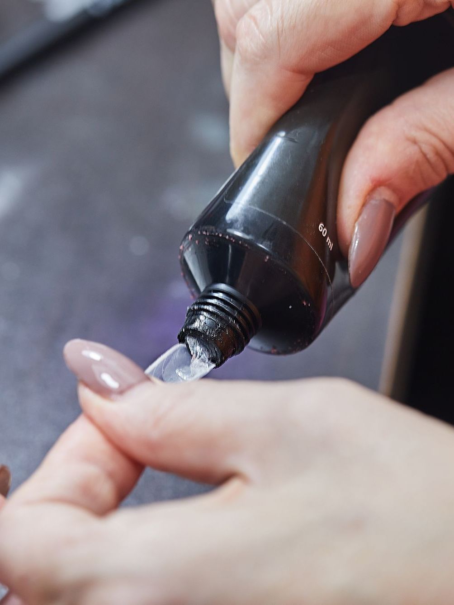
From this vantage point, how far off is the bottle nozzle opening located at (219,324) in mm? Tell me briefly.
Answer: Looks like 188 mm.
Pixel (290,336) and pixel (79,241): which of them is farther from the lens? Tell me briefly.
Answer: Farther: pixel (79,241)
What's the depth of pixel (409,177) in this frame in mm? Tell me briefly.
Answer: Looks like 219 mm.
